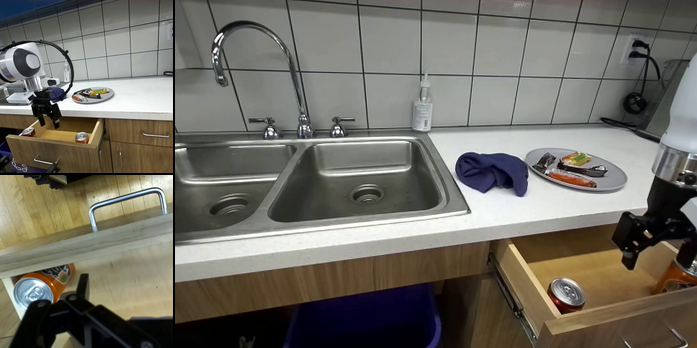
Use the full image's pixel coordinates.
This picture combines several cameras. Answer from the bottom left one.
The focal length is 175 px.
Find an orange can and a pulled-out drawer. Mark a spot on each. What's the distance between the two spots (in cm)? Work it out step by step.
Orange can: pixel (47, 283), depth ≈ 22.2 cm
Pulled-out drawer: pixel (140, 268), depth ≈ 31.0 cm
Offset across the image ≈ 13.7 cm
Depth offset = 31.0 − 22.2 = 8.8 cm
Distance = √(offset across the image² + depth offset²) = √(13.7² + 8.8²) = 16.3 cm
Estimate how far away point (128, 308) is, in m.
0.337
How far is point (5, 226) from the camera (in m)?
1.047
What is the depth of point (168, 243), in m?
0.292
